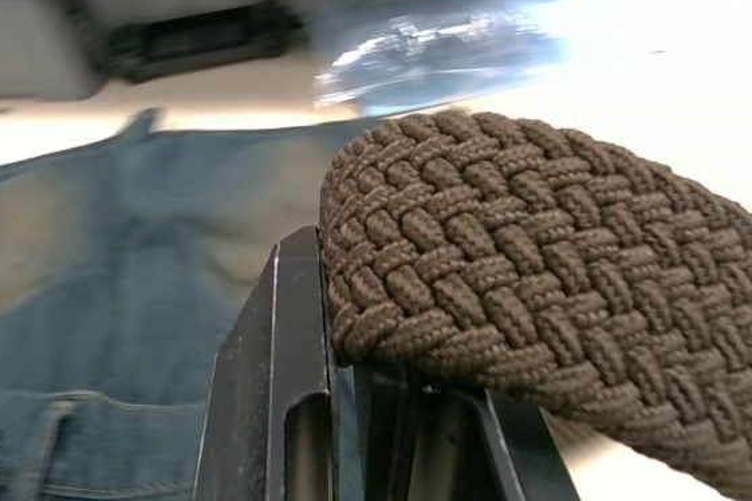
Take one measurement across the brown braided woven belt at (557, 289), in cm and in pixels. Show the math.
Real size ≈ 3.3 cm
Opposite edges: (518, 397), (611, 143)
Size in the image = √((611 - 518)² + (397 - 143)²) = 270 px
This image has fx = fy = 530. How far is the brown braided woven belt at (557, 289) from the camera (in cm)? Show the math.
Distance from the camera = focal length × real size / size in the image = 530 × 3.3 / 270 = 6.5 cm
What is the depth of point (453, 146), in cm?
6.9
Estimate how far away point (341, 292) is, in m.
0.066
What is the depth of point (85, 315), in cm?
30.7
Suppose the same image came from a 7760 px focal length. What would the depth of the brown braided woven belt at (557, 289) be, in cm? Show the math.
Distance from the camera = focal length × real size / size in the image = 7760 × 3.3 / 270 = 94.8 cm
